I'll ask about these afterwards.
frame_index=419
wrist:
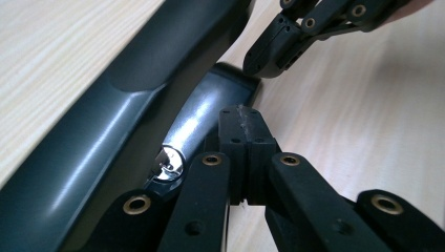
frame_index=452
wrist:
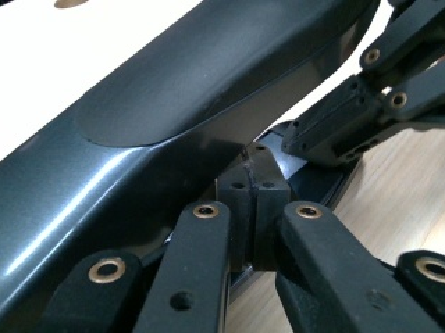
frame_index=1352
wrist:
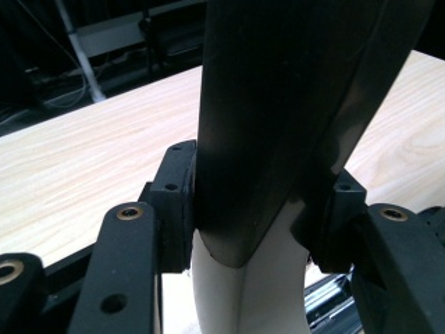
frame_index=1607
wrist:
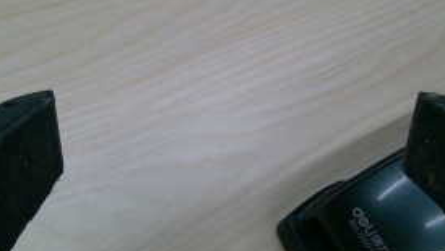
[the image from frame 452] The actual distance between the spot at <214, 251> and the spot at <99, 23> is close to 0.309m.
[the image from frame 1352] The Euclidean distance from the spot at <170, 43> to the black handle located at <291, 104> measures 1.201m.
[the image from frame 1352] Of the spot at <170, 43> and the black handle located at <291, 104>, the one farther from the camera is the spot at <170, 43>.
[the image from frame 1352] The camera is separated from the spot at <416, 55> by 0.491m.
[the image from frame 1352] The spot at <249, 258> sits 0.081m from the camera.
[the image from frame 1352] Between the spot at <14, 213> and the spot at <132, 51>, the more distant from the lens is the spot at <132, 51>.
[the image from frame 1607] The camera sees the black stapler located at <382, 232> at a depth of 0.158m.
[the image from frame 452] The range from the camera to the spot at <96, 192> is 0.058m.
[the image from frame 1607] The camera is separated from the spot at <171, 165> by 0.202m.
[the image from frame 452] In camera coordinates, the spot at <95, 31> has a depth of 0.290m.
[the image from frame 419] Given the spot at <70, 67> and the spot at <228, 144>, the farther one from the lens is the spot at <70, 67>.
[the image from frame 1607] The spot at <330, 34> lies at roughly 0.271m from the camera.
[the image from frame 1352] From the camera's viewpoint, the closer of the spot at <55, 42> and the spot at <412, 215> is the spot at <412, 215>.
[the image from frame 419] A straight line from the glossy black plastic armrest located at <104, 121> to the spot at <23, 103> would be 0.176m long.
